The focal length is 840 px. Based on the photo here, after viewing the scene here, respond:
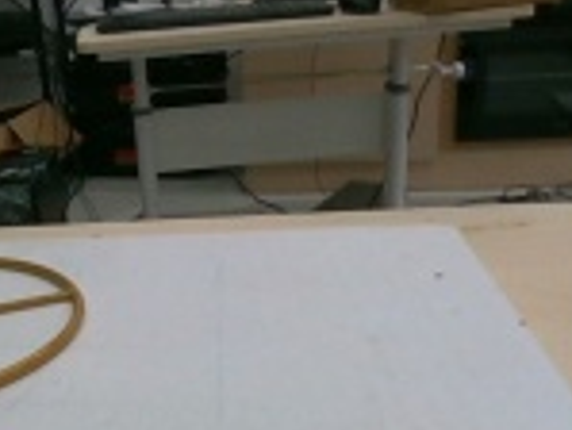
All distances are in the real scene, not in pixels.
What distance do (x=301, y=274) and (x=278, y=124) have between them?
166.6cm

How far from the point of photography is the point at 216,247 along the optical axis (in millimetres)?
454

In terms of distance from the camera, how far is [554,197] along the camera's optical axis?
2.746m

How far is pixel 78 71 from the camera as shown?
2.826 metres

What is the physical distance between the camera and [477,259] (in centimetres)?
43.2

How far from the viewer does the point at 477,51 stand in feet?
9.050

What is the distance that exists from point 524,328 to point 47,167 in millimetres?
1771

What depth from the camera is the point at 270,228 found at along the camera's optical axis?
1.577ft

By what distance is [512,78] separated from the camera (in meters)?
2.781

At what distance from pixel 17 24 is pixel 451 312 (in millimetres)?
3144

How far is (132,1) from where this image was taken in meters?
1.914

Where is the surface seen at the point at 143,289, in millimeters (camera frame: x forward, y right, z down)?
(398, -69, 36)

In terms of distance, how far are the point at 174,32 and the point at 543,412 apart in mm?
1339

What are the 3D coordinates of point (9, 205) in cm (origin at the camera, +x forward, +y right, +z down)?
(180.0, -61.6, -2.3)

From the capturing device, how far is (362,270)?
41.9 centimetres

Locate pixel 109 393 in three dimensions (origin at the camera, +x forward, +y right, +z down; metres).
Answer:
(0.305, -0.067, 0.067)

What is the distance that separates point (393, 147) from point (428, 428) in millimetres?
1807
